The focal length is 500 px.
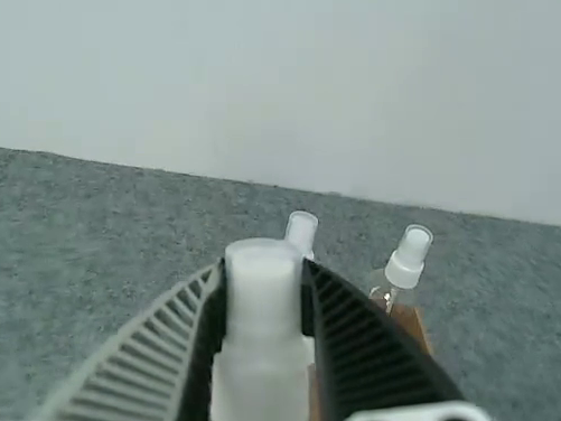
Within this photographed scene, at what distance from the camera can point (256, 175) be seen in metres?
0.613

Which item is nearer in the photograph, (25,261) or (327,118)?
(25,261)

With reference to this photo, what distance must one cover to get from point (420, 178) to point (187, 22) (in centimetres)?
33.5

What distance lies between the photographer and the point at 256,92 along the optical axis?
0.537 m

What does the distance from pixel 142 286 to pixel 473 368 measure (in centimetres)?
30.9

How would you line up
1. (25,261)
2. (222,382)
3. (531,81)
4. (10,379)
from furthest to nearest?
(531,81), (25,261), (10,379), (222,382)

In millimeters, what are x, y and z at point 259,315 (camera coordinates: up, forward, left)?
(-24, 117, 5)

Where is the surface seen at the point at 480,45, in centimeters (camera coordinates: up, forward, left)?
(17.1, 51.3, -20.7)

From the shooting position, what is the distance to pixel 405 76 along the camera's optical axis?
535 mm

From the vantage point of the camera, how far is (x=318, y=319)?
10.4 centimetres

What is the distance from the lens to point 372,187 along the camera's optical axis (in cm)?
64.0

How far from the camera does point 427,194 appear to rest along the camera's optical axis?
649 mm

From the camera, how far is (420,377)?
0.277 ft

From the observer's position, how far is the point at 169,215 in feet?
1.751

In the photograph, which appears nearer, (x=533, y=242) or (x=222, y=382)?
(x=222, y=382)

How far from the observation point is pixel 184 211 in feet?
1.786

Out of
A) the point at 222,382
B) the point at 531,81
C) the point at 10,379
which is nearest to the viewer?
the point at 222,382

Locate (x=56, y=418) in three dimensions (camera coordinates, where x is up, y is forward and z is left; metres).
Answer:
(-0.032, 0.081, 0.035)

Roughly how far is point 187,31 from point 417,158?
304 millimetres

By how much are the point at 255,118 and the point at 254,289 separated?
1.515ft

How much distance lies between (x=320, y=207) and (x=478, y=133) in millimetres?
206

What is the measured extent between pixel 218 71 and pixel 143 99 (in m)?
0.085

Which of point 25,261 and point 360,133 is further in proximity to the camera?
point 360,133
